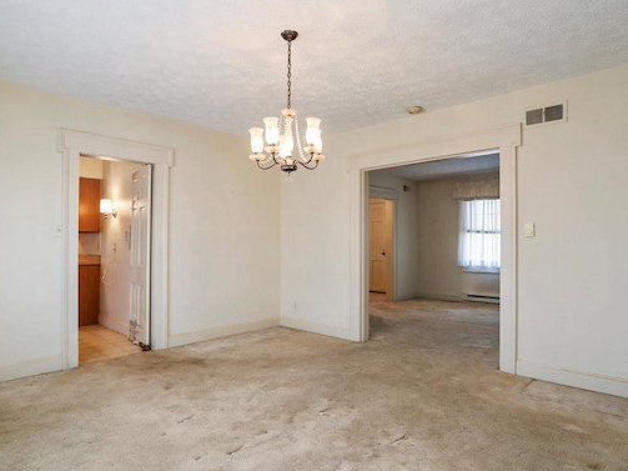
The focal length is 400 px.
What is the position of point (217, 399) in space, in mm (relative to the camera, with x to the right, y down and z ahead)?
(-760, 1290, 3161)

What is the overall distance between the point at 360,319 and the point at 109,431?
3.10 metres

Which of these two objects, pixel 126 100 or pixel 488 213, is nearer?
pixel 126 100

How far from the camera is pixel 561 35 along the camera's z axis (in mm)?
2798

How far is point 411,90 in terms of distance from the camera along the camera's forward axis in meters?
3.79

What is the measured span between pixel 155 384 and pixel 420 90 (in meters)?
3.56

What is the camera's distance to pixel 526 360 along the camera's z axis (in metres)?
3.76

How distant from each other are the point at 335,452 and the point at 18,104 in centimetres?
395

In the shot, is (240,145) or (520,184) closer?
(520,184)

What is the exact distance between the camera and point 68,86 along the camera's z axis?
366cm

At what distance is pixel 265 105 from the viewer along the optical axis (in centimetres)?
416

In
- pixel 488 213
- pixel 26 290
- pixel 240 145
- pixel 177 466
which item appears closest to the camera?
pixel 177 466

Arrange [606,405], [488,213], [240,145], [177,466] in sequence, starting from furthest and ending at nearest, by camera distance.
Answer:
1. [488,213]
2. [240,145]
3. [606,405]
4. [177,466]

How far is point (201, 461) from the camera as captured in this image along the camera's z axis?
2.27 m

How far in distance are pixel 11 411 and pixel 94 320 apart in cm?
325

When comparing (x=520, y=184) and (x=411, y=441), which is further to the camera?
(x=520, y=184)

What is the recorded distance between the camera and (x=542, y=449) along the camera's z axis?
2436 mm

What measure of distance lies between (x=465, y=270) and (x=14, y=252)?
25.4ft

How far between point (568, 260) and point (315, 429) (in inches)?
102

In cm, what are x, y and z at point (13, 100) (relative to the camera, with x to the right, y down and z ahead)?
(-271, -121, 362)

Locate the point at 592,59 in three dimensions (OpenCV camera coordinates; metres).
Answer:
(2.15, -1.36, 3.17)

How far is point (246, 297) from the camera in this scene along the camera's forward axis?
550 centimetres

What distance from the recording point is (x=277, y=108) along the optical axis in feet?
13.9
